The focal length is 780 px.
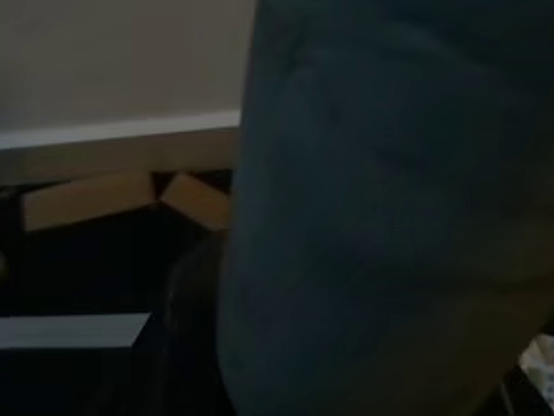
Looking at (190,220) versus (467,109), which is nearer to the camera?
(467,109)

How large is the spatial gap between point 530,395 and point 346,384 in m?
0.02

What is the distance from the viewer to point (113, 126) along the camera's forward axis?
64.6cm

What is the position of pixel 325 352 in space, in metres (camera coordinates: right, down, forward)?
(0.004, 0.010, 0.057)

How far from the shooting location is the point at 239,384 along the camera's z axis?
0.06m

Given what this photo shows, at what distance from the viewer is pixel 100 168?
684 mm

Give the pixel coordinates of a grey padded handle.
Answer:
(446,151)

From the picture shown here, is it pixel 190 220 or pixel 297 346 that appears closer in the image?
pixel 297 346

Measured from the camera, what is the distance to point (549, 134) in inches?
2.01

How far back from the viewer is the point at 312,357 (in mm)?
58

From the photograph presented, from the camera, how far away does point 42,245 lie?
26.79 inches

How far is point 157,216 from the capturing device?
2.233 ft

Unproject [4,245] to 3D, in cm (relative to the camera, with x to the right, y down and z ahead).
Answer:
(-24.1, 3.3, 68.2)

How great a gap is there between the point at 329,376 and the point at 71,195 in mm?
658

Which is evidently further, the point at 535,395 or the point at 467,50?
the point at 535,395

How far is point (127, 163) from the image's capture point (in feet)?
2.23
